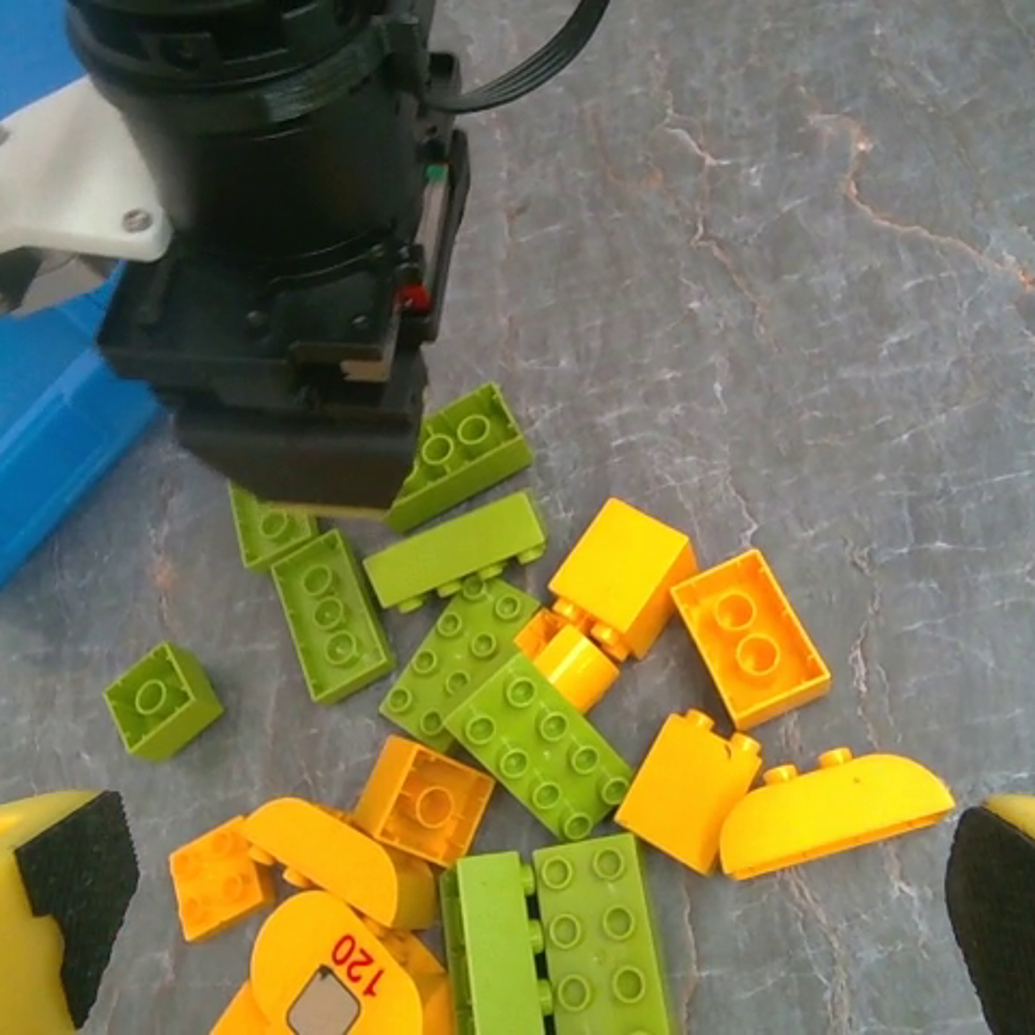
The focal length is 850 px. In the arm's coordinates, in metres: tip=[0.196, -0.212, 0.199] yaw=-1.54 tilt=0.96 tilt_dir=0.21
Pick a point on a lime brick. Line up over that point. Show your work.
Lime brick: at (537, 744)
Where the gripper would land: (711, 917)
Offset right in the image ≈ -0.046 m
Offset up in the image ≈ 0.049 m
Image right, in the arm's axes = (cos(yaw), sin(yaw)) = (cos(-1.54), sin(-1.54)) = (0.031, -1.000)
Image up, in the arm's axes = (-sin(yaw), cos(yaw)) = (1.000, 0.031)
Move = offset right × image right + offset up × image up = -0.046 × (0.031, -1.000) + 0.049 × (1.000, 0.031) = (0.048, 0.048) m
Target = tip + move = (0.196, -0.212) + (0.048, 0.048) = (0.244, -0.164) m
Length of the move = √(0.048² + 0.048²) = 0.068 m
Lined up before the move (within 0.02 m)? 0.068 ≥ 0.02, so no
